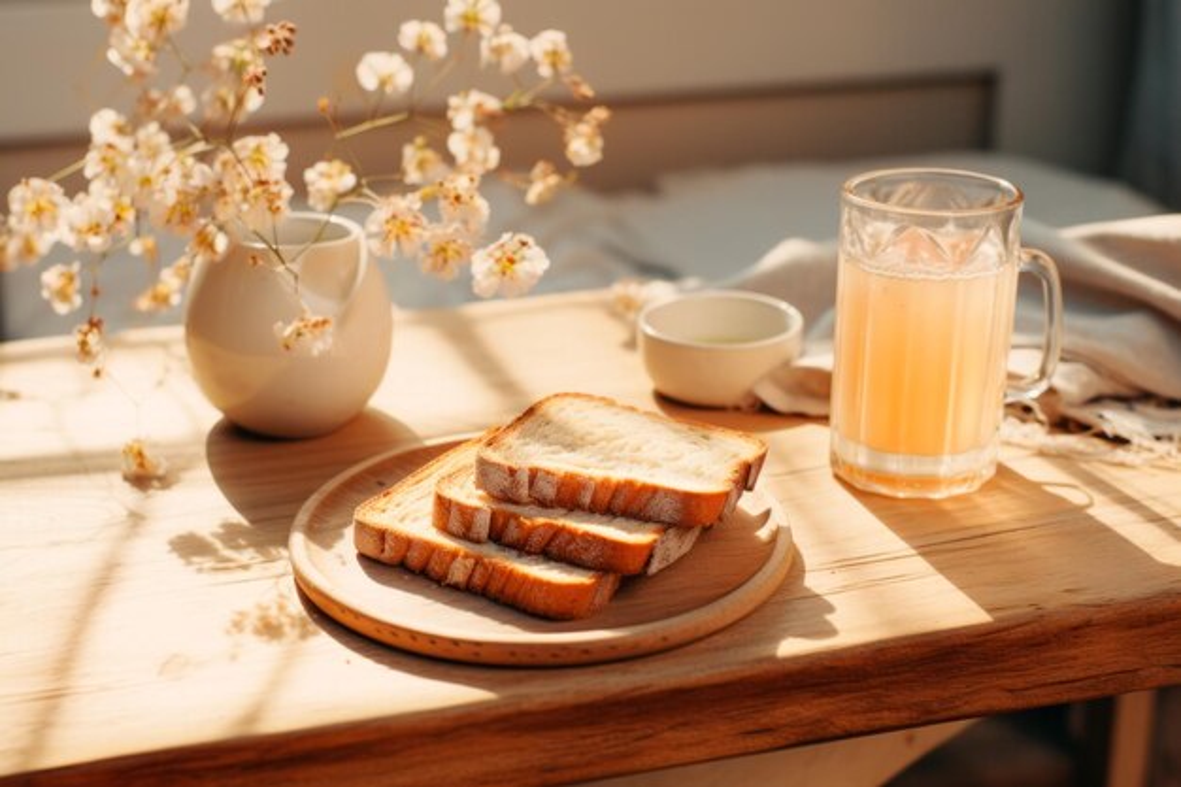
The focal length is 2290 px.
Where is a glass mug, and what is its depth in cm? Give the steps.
Pixel: (929, 329)
Edges: (914, 495), (948, 170)
Span in pixels = sqrt((948 - 914)**2 + (495 - 170)**2) = 327 px
Actual span ~ 15.3 cm
Distance from the camera = focal length * actual span / span in pixels = 2290 * 15.3 / 327 = 107.1 cm
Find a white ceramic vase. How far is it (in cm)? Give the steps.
Pixel: (270, 301)
Edges: (236, 423), (351, 221)
Span in pixels = sqrt((351 - 236)**2 + (423 - 221)**2) = 232 px
Actual span ~ 11.5 cm
Distance from the camera = focal length * actual span / span in pixels = 2290 * 11.5 / 232 = 113.5 cm
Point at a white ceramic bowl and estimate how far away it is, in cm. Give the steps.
Pixel: (717, 344)
Edges: (642, 355), (802, 329)
Span in pixels = sqrt((802 - 642)**2 + (355 - 329)**2) = 162 px
Actual span ~ 8.6 cm
Distance from the camera = focal length * actual span / span in pixels = 2290 * 8.6 / 162 = 121.6 cm
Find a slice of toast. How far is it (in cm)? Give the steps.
Pixel: (619, 461)
Edges: (480, 450), (755, 472)
Span in pixels = sqrt((755 - 480)**2 + (472 - 450)**2) = 276 px
Actual span ~ 12.4 cm
Distance from the camera = focal length * actual span / span in pixels = 2290 * 12.4 / 276 = 102.9 cm
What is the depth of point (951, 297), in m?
1.054
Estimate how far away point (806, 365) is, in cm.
119.2
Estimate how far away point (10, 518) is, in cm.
108.2
